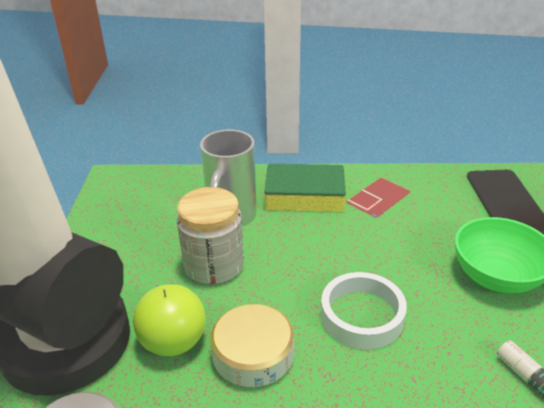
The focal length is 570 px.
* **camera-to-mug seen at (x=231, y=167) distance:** 703 millimetres
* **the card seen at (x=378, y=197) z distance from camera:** 810 millimetres
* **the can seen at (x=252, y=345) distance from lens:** 558 millimetres
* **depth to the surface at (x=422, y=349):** 595 millimetres
